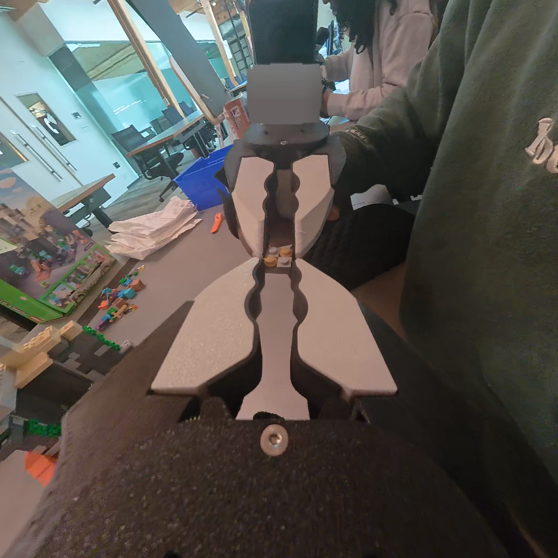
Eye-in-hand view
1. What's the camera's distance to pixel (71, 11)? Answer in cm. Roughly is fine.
about 419cm
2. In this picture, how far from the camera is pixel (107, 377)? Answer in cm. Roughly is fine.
about 6cm
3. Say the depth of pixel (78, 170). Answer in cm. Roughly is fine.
about 456cm
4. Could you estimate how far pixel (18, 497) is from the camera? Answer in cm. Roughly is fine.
about 24cm
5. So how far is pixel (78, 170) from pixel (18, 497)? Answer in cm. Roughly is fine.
about 611cm
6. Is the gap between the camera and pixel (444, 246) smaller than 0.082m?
no
